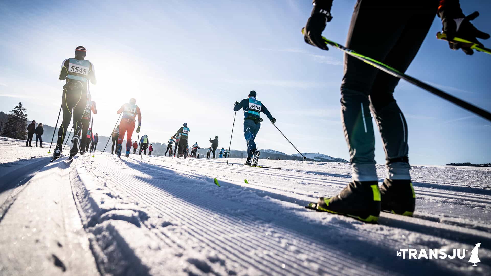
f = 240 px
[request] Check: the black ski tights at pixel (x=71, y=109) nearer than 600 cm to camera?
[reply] yes
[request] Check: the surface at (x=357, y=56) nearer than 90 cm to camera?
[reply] no
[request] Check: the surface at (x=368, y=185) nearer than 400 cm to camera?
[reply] yes
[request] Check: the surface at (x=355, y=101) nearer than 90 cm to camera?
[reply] no
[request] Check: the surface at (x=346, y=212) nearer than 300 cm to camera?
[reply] yes
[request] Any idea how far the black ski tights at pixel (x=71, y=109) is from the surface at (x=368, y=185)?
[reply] It comes to 440.9 cm.
